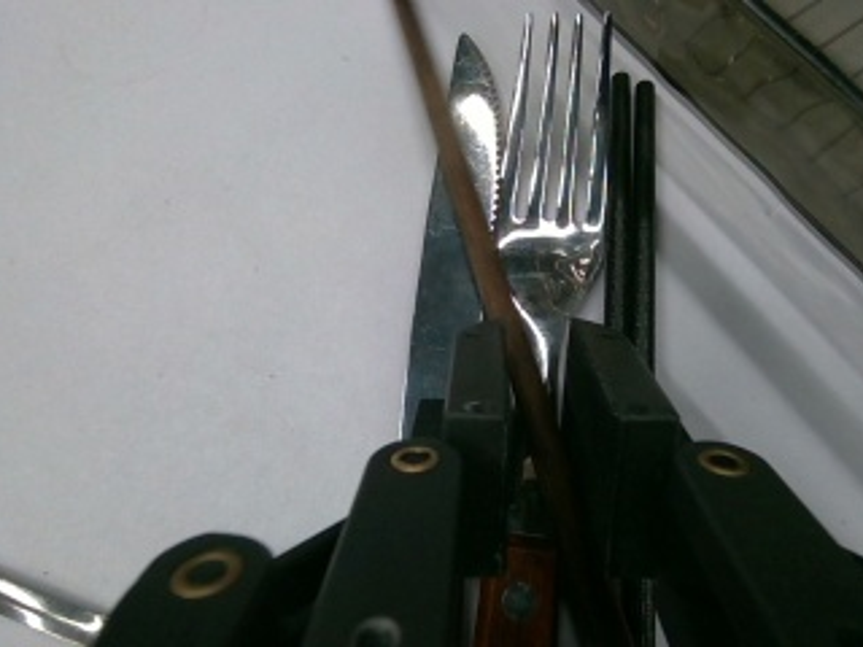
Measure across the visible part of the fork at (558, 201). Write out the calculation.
True size ≈ 2.3 cm
Endpoints: (500, 195), (604, 207)
Apparent size = √((604 - 500)² + (207 - 195)²) = 105 px
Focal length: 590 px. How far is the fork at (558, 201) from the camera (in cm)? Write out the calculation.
Distance from the camera = focal length × true size / apparent size = 590 × 2.3 / 105 = 12.9 cm
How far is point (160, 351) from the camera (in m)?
0.123
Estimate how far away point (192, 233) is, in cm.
13.2
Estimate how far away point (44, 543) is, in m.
0.112
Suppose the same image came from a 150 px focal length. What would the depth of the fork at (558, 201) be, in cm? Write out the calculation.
Distance from the camera = focal length × true size / apparent size = 150 × 2.3 / 105 = 3.3 cm
